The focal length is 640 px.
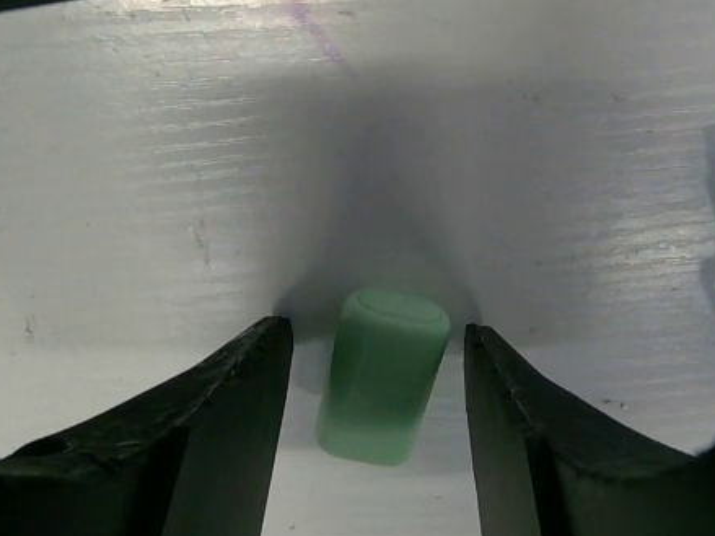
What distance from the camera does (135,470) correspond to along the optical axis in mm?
69

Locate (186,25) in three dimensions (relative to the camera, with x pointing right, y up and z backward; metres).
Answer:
(-0.032, 0.046, -0.123)

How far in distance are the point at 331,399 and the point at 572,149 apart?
75 mm

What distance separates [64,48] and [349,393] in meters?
0.091

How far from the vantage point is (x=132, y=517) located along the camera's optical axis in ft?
0.223

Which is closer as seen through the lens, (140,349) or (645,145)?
(645,145)

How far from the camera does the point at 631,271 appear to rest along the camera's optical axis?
139 millimetres

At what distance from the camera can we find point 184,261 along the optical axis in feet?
0.479

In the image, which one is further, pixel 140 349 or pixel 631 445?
pixel 140 349

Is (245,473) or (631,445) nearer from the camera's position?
(631,445)

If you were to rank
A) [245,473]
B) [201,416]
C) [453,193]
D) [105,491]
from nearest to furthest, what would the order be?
[105,491]
[201,416]
[245,473]
[453,193]

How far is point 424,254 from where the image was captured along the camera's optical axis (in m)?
0.141

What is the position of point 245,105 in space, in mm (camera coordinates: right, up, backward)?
(-22, 33, -129)

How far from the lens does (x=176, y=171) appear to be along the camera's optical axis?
5.38 inches

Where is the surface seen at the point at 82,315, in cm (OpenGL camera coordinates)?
(-6.4, -1.1, -15.4)

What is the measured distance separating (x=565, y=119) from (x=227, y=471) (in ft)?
0.298

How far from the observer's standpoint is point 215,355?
4.72 inches

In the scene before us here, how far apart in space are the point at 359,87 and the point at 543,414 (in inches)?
2.85

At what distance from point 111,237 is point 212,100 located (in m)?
0.040

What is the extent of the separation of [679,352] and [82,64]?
0.476 ft

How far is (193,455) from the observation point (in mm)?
86

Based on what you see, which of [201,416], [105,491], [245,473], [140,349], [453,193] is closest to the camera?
[105,491]

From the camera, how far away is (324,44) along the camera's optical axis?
4.84 inches
